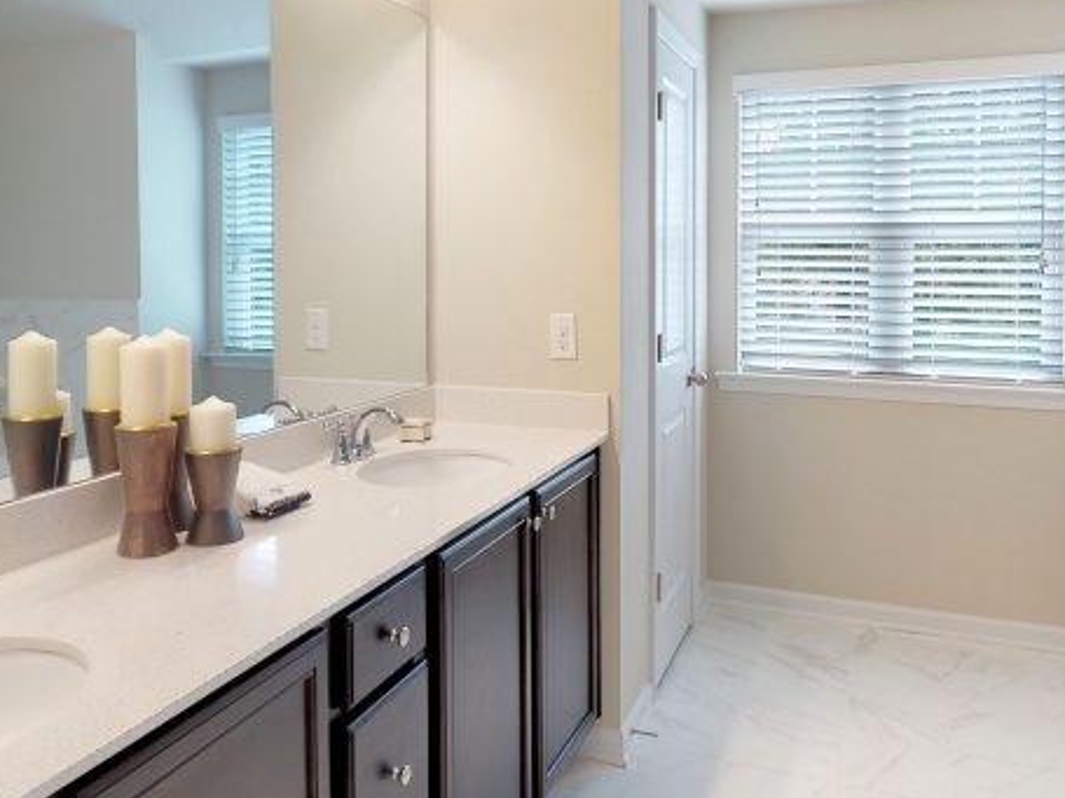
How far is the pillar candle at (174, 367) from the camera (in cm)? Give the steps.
Opposite edges: (166, 328), (187, 414)
Actual size ≈ 15.3 cm
Apparent size = √((187 - 166)² + (414 - 328)²) = 89 px
Focal length ≈ 950 px
Depth = focal length · actual size / apparent size = 950 · 15.3 / 89 = 163.3 cm
